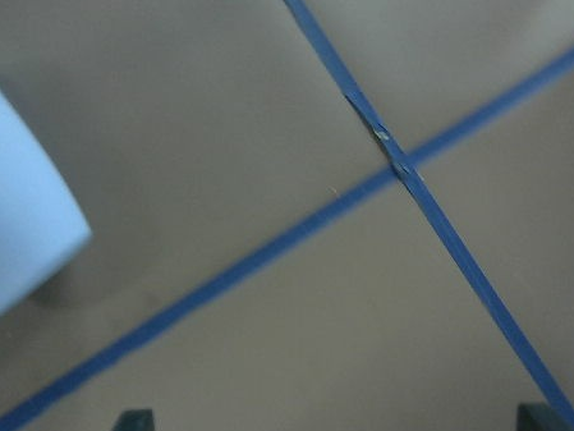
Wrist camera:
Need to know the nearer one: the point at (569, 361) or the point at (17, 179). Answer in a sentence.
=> From the camera's viewpoint, the closer of the point at (569, 361) and the point at (17, 179) is the point at (17, 179).
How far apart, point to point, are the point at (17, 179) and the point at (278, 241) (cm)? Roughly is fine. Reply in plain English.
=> Straight-line distance, the point at (17, 179) to the point at (278, 241): 13 cm.
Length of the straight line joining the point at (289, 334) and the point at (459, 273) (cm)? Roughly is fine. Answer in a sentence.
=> Measured in 3D, the distance from the point at (289, 334) to the point at (459, 273) is 10 cm.
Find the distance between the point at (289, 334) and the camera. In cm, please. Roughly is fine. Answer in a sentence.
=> From the look of it, the point at (289, 334) is 30 cm from the camera.
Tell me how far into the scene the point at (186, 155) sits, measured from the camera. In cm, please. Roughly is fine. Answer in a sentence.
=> In camera coordinates, the point at (186, 155) has a depth of 30 cm.
